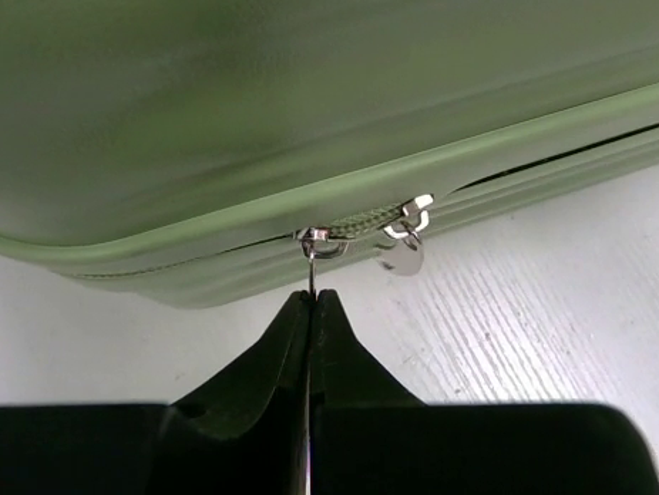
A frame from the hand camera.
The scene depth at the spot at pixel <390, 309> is 252 millimeters.
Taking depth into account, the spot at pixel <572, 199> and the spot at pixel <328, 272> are 120 millimeters apart.
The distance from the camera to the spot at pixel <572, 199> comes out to 263 millimeters.
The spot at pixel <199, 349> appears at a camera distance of 248 millimeters.
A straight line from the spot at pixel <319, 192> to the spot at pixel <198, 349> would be 152 millimeters long.
